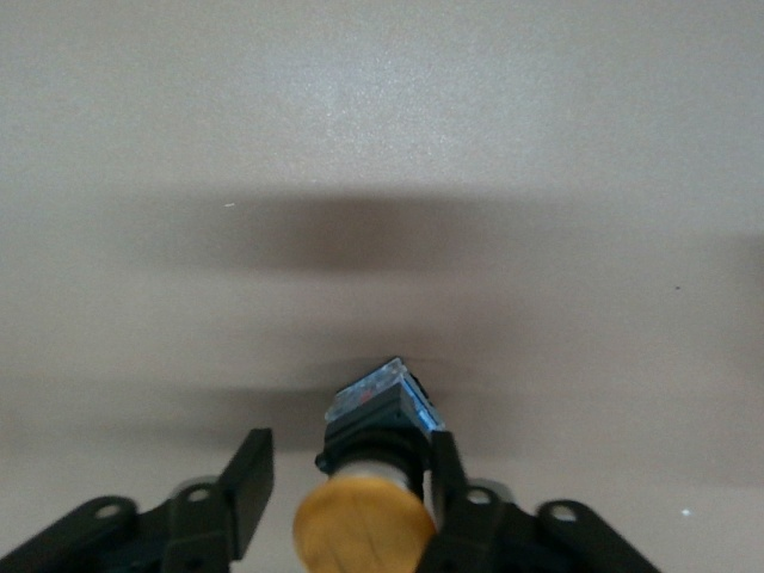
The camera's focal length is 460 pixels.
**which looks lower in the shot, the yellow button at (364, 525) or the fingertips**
the yellow button at (364, 525)

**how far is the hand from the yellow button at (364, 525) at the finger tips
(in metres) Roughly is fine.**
0.05

